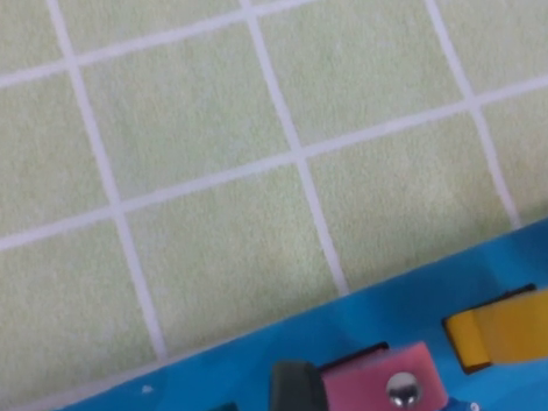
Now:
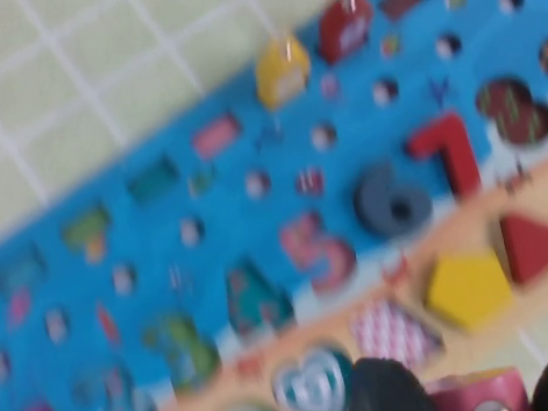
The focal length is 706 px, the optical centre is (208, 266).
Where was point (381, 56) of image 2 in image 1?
out of view
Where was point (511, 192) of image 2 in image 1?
out of view
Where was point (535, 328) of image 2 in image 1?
out of view
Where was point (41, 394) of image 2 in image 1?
out of view
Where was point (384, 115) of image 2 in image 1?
out of view
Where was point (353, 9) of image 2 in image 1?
out of view
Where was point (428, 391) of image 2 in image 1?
on the gripper
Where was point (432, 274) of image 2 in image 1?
out of view
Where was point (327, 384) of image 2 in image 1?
out of view
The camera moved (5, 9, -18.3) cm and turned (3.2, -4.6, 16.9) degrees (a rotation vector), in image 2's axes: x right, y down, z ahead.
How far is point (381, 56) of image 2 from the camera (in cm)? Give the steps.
Match in image 1: out of view, so can't triangulate
Estimated depth: about 34.5 cm
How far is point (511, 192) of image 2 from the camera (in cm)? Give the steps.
Match in image 1: out of view, so can't triangulate
Estimated depth: about 32.4 cm
